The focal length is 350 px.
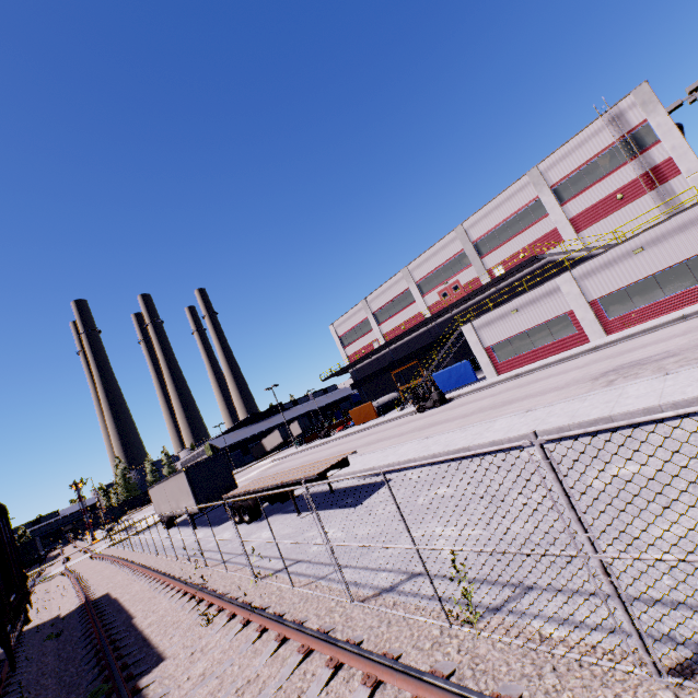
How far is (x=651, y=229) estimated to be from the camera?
67.2 ft

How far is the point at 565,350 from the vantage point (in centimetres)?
2499

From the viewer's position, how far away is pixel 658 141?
82.6 feet

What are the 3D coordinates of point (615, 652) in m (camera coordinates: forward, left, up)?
(3.00, -2.29, -2.61)

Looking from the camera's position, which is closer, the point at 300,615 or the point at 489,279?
the point at 300,615

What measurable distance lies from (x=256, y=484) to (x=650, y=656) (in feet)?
57.0

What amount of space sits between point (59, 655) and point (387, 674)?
11729 mm

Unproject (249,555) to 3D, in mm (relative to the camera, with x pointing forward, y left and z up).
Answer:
(11386, 3223, -6716)

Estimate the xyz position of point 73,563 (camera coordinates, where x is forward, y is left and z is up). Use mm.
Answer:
(32703, 25720, -20110)

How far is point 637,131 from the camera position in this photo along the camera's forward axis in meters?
25.9

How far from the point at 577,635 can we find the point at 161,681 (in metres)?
6.74

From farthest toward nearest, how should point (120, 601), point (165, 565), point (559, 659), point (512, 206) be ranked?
point (512, 206), point (165, 565), point (120, 601), point (559, 659)

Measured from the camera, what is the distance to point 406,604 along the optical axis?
17.3ft

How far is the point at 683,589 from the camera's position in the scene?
359 centimetres

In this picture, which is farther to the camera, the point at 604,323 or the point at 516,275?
the point at 516,275

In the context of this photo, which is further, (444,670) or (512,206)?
(512,206)

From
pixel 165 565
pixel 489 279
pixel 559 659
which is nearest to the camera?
pixel 559 659

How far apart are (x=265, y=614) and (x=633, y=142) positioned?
36283 mm

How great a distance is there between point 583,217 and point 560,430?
27.1 meters

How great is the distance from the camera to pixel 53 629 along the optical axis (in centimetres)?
1306

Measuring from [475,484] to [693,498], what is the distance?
489 centimetres

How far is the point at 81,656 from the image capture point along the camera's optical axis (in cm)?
890

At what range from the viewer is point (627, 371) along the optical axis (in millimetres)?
13165
